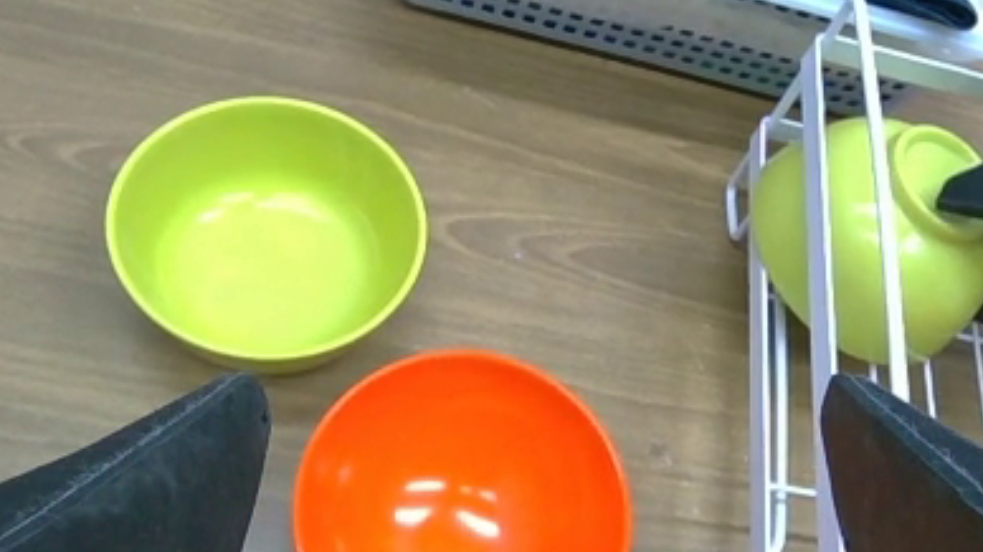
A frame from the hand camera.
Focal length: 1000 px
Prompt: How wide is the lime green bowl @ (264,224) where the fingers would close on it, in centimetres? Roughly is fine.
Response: 11 cm.

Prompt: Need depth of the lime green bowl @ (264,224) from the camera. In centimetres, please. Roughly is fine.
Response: 40 cm.

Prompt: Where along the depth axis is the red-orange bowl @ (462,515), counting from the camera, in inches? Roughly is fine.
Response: 14 in.

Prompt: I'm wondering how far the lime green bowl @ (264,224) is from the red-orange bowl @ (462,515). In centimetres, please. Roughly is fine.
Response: 14 cm.

